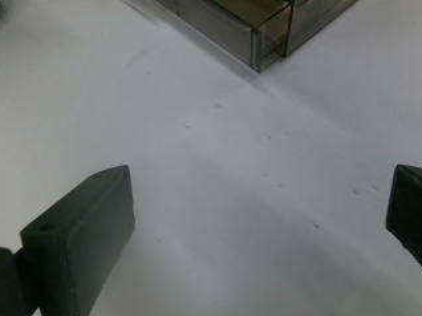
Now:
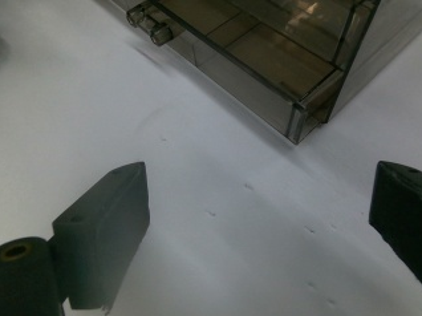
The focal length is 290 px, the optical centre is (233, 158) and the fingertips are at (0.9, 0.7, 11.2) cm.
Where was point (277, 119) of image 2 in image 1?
[242, 50]
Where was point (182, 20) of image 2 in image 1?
out of view
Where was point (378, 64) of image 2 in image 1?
[330, 7]
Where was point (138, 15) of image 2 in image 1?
out of view
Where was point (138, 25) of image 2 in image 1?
out of view
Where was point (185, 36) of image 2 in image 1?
out of view
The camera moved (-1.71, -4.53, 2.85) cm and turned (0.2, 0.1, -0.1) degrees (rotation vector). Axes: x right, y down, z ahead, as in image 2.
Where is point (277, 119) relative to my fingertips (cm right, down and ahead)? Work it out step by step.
Same point in image 1: (242, 50)
Lens distortion: small
Without the rotation = (242, 50) rotated by (-0.2, -0.1, 0.1) degrees = (242, 51)
Shift in y = 51 − 119 = -68 px
Pixels from centre = 51 − 158 = -107 px
Depth = (focal length × move down − pixels from centre × move ahead) ÷ shift = (290 × (-4.53) − (-107) × 2.85) ÷ (-68) = (-1313.7 − (-304.95)) ÷ (-68) = -1008.75 ÷ (-68) = 14.8 cm
Right of the camera = (x − centre x) × depth ÷ focal length = (277 − 233) × 14.8 ÷ 290 = 2.2 cm
Down from the camera = (y − centre y) × depth ÷ focal length = (119 − 158) × 14.8 ÷ 290 = -2.0 cm
Offset = (right, down, depth) − fingertips = (2.2, -2.0, 14.8) − (0.9, 0.7, 11.2) = (1.3, -2.7, 3.6) cm
Between the fingers? no
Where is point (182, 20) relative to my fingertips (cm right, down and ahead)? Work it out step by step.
Same point in image 1: out of view, so can't triangulate
Depth by eye ≈ 16.2 cm
Right of the camera = (x − centre x) × depth ÷ focal length = (182 − 233) × 16.2 ÷ 290 = -2.8 cm
Down from the camera = (y − centre y) × depth ÷ focal length = (20 − 158) × 16.2 ÷ 290 = -7.7 cm
Offset = (right, down, depth) − fingertips = (-2.8, -7.7, 16.2) − (0.9, 0.7, 11.2) = (-3.7, -8.4, 5.0) cm
Between the fingers? no
